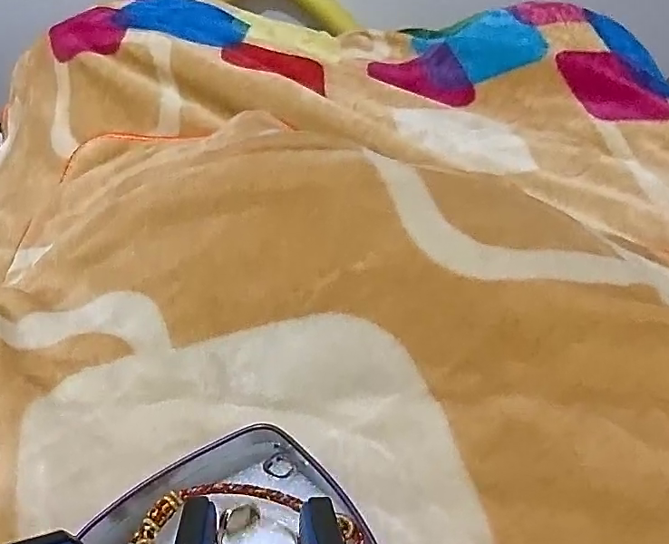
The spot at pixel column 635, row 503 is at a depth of 15.1 centimetres.
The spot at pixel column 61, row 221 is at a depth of 40.7 centimetres.
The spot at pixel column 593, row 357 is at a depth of 19.9 centimetres.
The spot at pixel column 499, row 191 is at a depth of 28.1 centimetres.
